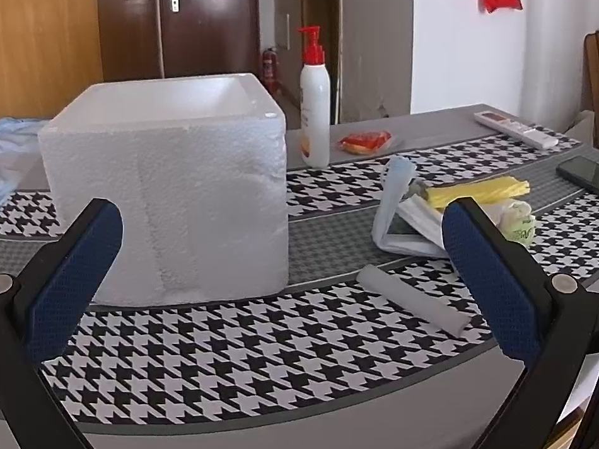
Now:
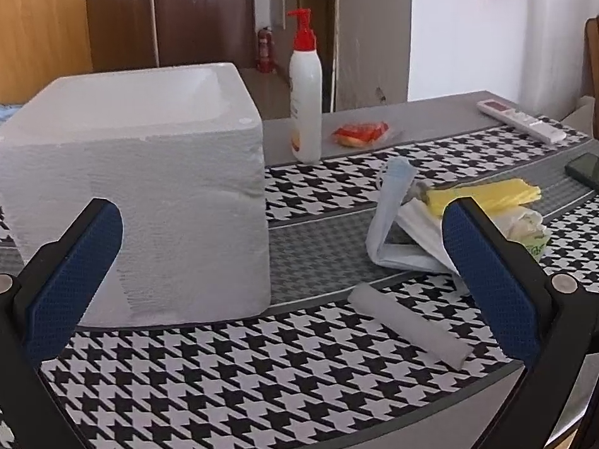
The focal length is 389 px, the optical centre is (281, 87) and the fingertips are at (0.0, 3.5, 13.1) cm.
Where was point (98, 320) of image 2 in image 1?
[130, 299]
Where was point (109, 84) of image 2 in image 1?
[142, 88]
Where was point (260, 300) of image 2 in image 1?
[280, 277]
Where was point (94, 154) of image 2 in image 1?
[142, 141]
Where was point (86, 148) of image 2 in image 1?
[136, 135]
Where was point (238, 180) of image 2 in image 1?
[264, 164]
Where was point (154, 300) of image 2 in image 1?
[183, 277]
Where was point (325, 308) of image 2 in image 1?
[337, 287]
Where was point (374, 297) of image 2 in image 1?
[381, 278]
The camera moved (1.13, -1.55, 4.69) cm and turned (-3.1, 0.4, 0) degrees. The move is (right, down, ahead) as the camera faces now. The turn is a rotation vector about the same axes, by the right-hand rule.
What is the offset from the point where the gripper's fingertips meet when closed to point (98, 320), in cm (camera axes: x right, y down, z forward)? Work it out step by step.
Same point in image 1: (130, 299)
Lens distortion: too large to triangulate
Depth ≈ 23.3 cm
Right of the camera ≈ -13.9 cm
Down from the camera ≈ 17.7 cm
Offset = (right, down, depth) − fingertips = (-13.9, 17.7, 23.3) − (0.0, 3.5, 13.1) = (-13.9, 14.2, 10.2) cm
Would closing now pinch that exact spot? no
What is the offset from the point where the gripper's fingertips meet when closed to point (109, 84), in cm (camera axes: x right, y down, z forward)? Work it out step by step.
Same point in image 1: (142, 88)
Lens distortion: too large to triangulate
Depth ≈ 33.1 cm
Right of the camera ≈ -15.7 cm
Down from the camera ≈ -0.3 cm
Offset = (right, down, depth) − fingertips = (-15.7, -0.3, 33.1) − (0.0, 3.5, 13.1) = (-15.7, -3.8, 20.0) cm
Would closing now pinch that exact spot? no
